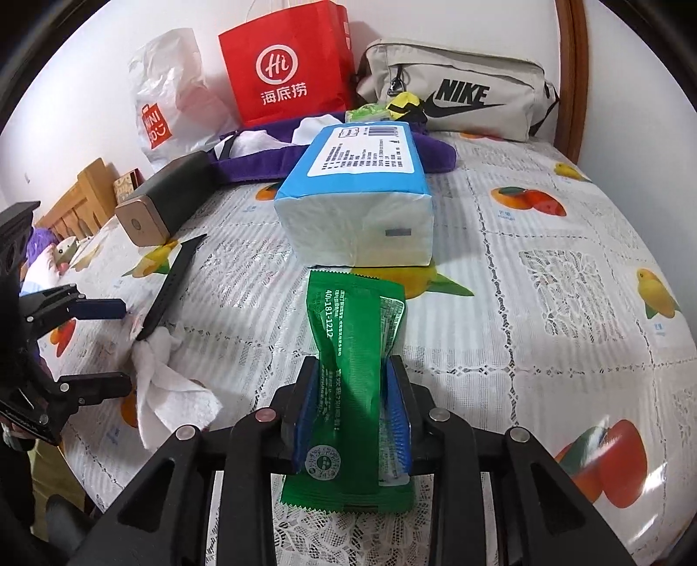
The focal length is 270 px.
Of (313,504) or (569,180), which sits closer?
(313,504)

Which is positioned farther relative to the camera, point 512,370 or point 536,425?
point 512,370

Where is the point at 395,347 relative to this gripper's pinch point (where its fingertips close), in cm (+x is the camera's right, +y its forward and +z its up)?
(2.0, 0.3, 1.1)

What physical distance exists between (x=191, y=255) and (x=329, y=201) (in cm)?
15.5

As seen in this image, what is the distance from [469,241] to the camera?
0.181 m

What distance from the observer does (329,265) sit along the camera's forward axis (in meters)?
0.177

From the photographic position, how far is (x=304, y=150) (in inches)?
10.28

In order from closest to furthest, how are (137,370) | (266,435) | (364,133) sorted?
(266,435)
(137,370)
(364,133)

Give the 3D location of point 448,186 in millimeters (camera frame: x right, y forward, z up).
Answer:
(94, 239, 108)

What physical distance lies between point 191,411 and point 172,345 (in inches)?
2.54

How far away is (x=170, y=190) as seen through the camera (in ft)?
0.760

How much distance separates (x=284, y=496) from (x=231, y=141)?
17.57 inches

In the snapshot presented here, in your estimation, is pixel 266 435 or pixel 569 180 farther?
pixel 569 180

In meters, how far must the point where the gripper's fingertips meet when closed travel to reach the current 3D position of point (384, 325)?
0.026

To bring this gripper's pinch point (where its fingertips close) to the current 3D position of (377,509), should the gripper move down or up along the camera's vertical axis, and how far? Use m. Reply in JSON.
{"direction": "down", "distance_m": 0.045}

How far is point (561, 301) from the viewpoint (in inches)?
5.27

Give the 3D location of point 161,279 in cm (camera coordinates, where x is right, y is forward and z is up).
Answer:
(-17.6, 19.9, 1.6)

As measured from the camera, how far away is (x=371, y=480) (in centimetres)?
8.7

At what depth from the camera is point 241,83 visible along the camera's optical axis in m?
0.369

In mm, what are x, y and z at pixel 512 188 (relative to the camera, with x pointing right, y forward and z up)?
(168, 232, 114)

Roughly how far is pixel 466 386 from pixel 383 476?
5.6cm

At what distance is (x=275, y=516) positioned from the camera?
81mm

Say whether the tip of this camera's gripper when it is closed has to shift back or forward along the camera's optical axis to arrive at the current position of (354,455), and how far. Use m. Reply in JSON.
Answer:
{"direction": "back", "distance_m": 0.037}

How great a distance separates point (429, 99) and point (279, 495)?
19.93 inches

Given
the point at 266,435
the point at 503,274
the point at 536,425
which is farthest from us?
the point at 503,274

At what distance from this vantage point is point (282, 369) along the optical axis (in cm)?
13.1

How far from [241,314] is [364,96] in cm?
45.4
